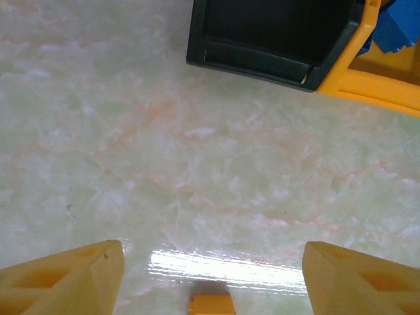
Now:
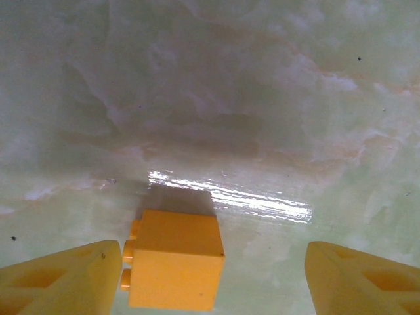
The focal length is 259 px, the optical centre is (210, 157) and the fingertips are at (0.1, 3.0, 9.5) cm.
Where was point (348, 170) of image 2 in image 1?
[293, 262]
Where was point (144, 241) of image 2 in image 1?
[198, 311]
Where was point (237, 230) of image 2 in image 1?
[242, 301]
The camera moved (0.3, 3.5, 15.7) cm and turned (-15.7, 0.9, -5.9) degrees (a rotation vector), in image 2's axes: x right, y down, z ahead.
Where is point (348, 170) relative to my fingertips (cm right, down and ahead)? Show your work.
Same point in image 1: (293, 262)
Lens distortion: small
Without the rotation = (293, 262) rotated by (15.7, -0.9, 5.9) degrees = (276, 193)
Disparity in x = 276 - 348 = -72 px
Pixels from centre = 276 - 210 = 66 px
Depth = (focal length * move right - pixels from centre * move ahead) / disparity = (259 * 0.3 - 66 * 15.7) / (-72) = (77.7 - 1036.2) / (-72) = -958.5 / (-72) = 13.3 cm
Right of the camera ~ 7.2 cm
Down from the camera ~ 0.7 cm
Offset = (right, down, depth) - fingertips = (7.2, 0.7, 13.3) - (0.1, 3.0, 9.5) = (7.1, -2.3, 3.8) cm
Between the fingers? no
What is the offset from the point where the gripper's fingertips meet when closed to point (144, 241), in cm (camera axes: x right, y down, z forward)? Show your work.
Same point in image 1: (198, 311)
Lens distortion: small
Without the rotation = (198, 311) rotated by (15.7, -0.9, 5.9) degrees = (185, 225)
Disparity in x = 185 - 144 = 41 px
Pixels from centre = 185 - 210 = -25 px
Depth = (focal length * move right - pixels from centre * move ahead) / disparity = (259 * 0.3 - (-25) * 15.7) / 41 = (77.7 - (-392.5)) / 41 = 470.2 / 41 = 11.5 cm
Right of the camera = (x - centre x) * depth / focal length = (144 - 210) * 11.5 / 259 = -2.9 cm
Down from the camera = (y - centre y) * depth / focal length = (241 - 157) * 11.5 / 259 = 3.7 cm
Offset = (right, down, depth) - fingertips = (-2.9, 3.7, 11.5) - (0.1, 3.0, 9.5) = (-3.0, 0.7, 2.0) cm
Between the fingers? maybe
